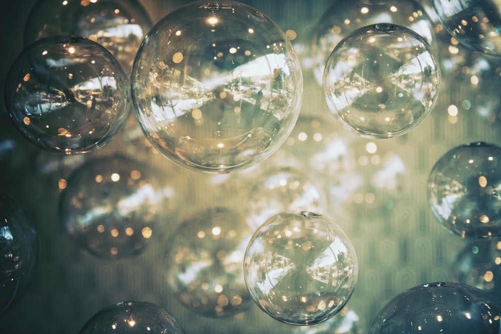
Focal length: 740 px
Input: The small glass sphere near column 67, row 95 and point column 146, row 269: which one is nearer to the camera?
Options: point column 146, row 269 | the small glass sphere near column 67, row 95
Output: the small glass sphere near column 67, row 95
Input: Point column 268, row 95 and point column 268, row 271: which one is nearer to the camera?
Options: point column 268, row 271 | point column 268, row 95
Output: point column 268, row 95
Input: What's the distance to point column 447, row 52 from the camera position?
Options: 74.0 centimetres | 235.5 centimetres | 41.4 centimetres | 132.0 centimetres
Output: 74.0 centimetres
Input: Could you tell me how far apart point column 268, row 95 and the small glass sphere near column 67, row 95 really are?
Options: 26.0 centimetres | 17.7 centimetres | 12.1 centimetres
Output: 17.7 centimetres
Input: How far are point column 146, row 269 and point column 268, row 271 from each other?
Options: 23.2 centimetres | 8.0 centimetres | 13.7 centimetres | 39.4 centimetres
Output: 23.2 centimetres
